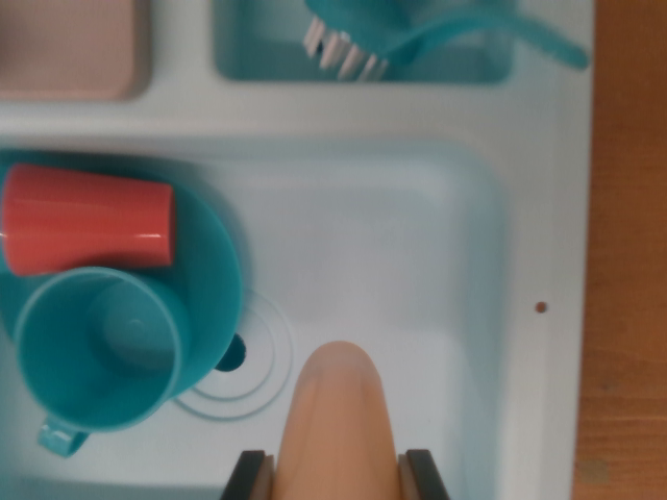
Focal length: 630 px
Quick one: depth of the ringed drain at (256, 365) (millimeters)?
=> 270
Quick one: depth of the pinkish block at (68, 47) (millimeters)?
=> 181
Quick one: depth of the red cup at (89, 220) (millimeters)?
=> 223
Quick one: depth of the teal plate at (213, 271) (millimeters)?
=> 255
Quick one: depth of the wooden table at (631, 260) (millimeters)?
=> 298
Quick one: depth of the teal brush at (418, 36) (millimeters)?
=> 196
